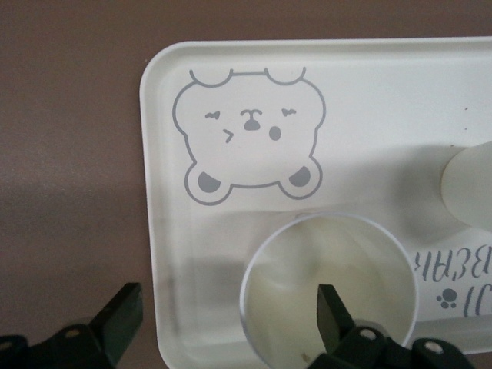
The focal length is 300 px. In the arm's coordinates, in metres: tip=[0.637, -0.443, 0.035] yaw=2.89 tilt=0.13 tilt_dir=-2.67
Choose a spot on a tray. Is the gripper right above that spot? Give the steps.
Tray: at (369, 85)
Going straight down, the gripper lands at: (228, 279)
Gap right in the picture ≈ 0.101 m
Gap up in the picture ≈ 0.132 m
Picture right, in the arm's axes = (cos(yaw), sin(yaw)) = (cos(2.89), sin(2.89)) = (-0.969, 0.249)
Picture up, in the arm's axes = (-sin(yaw), cos(yaw)) = (-0.249, -0.969)
Move = gap right * picture right + gap up * picture up = 0.101 * (-0.969, 0.249) + 0.132 * (-0.249, -0.969) = (-0.131, -0.103) m
New position = tip + move = (0.637, -0.443) + (-0.131, -0.103) = (0.506, -0.546) m
Length of the move = sqrt((-0.131)^2 + (-0.103)^2) = 0.167 m
Lined up (within 0.02 m)? 0.167 >= 0.02, so no
